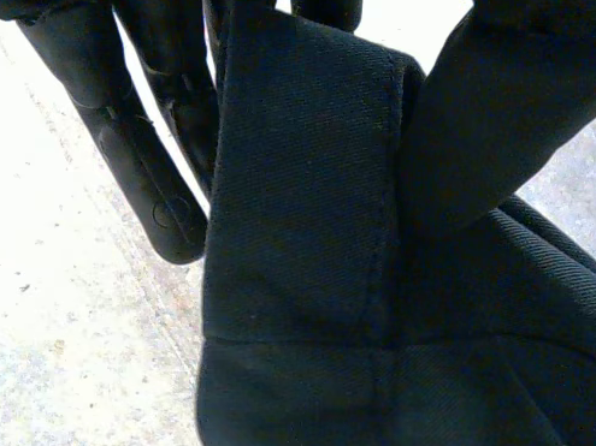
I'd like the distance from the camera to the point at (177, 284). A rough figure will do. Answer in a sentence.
The point at (177, 284) lies at roughly 68 centimetres from the camera.
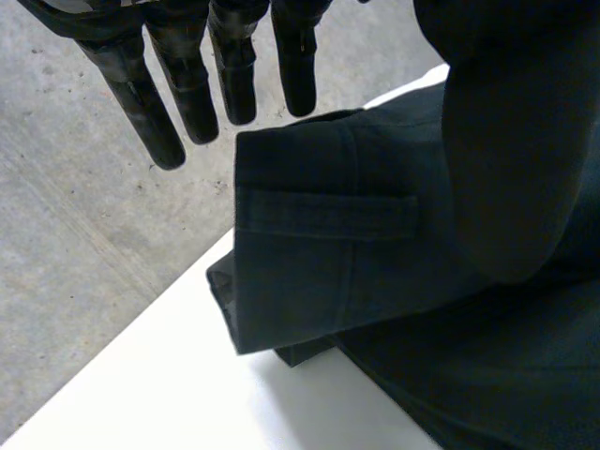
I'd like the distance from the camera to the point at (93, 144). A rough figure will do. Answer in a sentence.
The point at (93, 144) lies at roughly 55 centimetres from the camera.
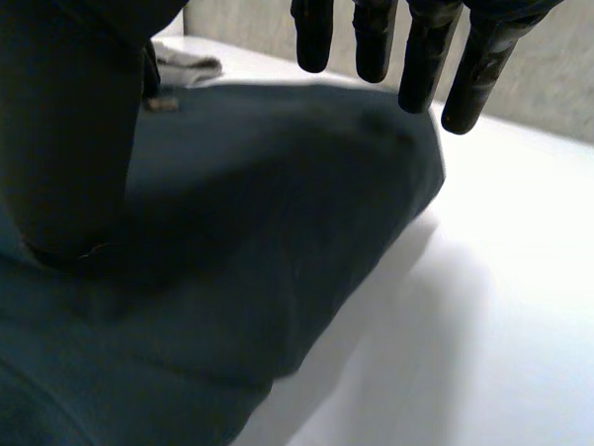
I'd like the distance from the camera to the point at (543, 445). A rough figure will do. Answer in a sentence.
The point at (543, 445) lies at roughly 15 centimetres from the camera.
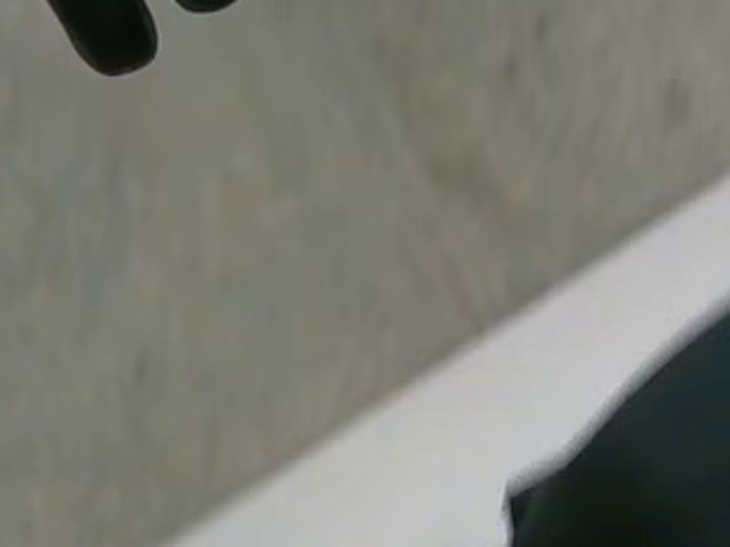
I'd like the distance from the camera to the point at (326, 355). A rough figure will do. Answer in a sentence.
The point at (326, 355) lies at roughly 61 centimetres from the camera.
